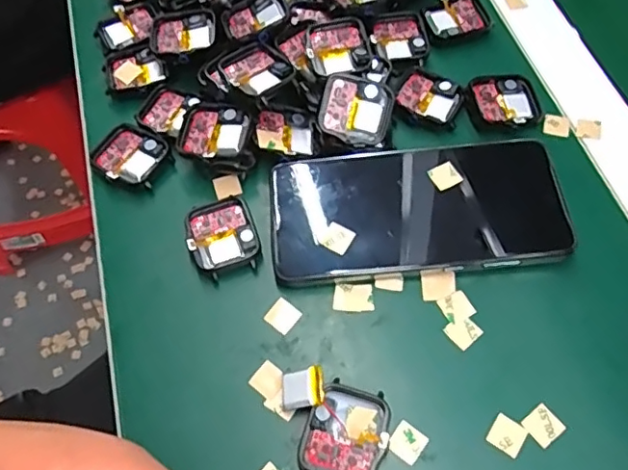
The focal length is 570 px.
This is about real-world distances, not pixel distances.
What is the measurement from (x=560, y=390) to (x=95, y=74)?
35.1 centimetres

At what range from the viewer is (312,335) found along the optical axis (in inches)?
12.01

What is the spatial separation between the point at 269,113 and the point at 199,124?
0.044 meters

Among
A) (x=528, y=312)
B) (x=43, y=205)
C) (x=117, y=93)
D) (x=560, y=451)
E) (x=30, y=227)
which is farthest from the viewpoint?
(x=43, y=205)

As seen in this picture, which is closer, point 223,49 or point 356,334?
point 356,334

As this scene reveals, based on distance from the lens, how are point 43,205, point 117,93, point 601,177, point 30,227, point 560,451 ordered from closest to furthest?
point 560,451 < point 601,177 < point 117,93 < point 30,227 < point 43,205

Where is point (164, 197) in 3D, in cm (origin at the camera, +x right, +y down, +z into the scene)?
(-9.2, -2.3, 35.2)

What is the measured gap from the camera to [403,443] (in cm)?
27.7

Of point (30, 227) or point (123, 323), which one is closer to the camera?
point (123, 323)

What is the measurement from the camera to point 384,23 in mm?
398

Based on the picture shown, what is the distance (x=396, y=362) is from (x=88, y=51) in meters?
0.305

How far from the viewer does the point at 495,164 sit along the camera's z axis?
0.335m

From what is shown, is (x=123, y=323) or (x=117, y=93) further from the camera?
(x=117, y=93)

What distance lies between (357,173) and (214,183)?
89 mm

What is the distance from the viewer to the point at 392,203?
0.325 m

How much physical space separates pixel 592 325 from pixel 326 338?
140mm

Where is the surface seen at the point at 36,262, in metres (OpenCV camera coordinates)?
(-0.552, 0.055, 1.138)

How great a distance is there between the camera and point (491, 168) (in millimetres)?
334

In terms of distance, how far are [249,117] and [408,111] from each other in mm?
100

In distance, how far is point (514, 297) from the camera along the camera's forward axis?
30.9 cm

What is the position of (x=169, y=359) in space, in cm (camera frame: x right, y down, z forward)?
(-7.7, 6.6, 30.4)

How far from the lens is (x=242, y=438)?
0.929 ft

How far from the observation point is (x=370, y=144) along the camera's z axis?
346 millimetres
